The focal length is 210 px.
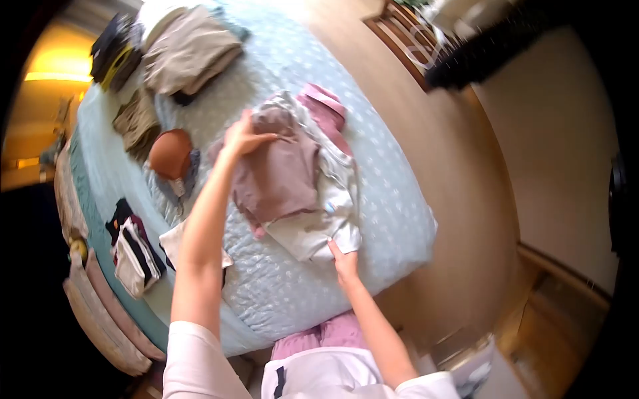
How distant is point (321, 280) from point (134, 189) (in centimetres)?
73.1

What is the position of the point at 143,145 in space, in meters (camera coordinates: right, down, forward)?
(-0.560, -0.199, 0.496)

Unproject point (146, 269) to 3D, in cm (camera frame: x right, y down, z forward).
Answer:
(-56.1, 22.0, 50.8)

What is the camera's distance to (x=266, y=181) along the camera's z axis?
459mm

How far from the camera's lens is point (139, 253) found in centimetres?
51.7

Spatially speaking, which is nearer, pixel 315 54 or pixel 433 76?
pixel 315 54

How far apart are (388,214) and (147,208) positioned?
0.760 meters

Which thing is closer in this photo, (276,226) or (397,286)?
(276,226)

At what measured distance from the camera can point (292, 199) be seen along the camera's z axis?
0.461 metres

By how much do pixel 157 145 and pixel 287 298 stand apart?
58.7 centimetres

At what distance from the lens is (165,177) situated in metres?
0.475

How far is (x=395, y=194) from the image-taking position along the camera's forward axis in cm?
48.9

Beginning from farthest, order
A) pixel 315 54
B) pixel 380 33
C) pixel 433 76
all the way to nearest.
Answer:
pixel 380 33 → pixel 433 76 → pixel 315 54

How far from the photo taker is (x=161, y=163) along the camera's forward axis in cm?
44.7

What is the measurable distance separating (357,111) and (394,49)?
953 millimetres

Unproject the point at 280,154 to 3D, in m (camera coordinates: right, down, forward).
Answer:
(-0.069, -0.114, 0.452)

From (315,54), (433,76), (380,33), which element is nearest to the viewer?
(315,54)

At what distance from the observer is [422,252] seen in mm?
535

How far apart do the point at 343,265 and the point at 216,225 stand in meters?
0.275

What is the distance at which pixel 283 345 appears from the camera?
550 mm

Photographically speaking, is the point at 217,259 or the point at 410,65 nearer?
the point at 217,259

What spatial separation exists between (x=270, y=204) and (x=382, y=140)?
320 mm

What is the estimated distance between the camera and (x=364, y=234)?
51.9 centimetres
